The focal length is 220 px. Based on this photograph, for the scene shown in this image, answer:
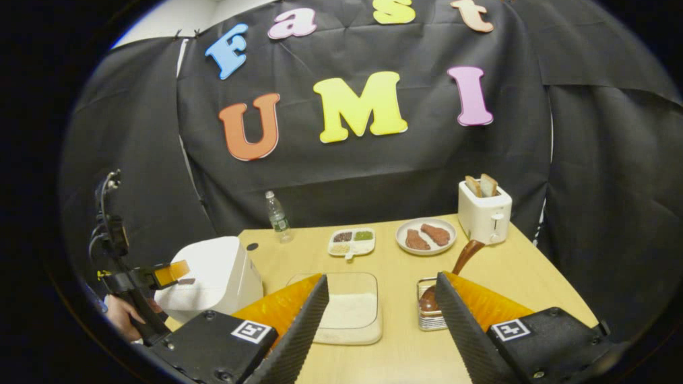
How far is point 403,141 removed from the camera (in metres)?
0.786

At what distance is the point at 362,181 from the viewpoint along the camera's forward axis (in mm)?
851

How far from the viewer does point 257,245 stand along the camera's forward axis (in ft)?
2.657

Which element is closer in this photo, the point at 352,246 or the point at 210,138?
the point at 352,246

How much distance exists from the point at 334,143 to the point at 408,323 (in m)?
0.738

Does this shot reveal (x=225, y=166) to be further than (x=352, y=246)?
Yes

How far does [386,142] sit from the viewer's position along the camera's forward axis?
2.630 feet

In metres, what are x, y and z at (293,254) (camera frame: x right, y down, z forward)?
(-0.173, 0.244, 0.707)

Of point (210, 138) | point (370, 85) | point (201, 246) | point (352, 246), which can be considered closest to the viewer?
point (201, 246)

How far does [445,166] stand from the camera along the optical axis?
0.780m

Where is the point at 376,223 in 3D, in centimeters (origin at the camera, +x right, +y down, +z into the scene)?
(13.2, 13.7, 81.1)

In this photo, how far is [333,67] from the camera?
0.751m

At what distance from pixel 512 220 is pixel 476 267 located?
1.915 feet

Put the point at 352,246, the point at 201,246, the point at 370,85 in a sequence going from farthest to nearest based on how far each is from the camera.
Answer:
the point at 370,85
the point at 352,246
the point at 201,246

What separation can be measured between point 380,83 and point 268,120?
1.589 feet

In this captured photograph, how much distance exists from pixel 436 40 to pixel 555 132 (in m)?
0.723

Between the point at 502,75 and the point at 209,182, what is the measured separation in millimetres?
1489

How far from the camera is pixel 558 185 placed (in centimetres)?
60.4

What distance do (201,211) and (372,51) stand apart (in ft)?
3.758

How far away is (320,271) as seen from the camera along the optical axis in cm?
59.9

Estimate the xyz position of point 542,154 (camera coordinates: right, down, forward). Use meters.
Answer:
(0.916, -0.209, 0.653)

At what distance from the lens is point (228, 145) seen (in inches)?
34.02

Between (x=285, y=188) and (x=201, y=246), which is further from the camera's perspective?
(x=285, y=188)
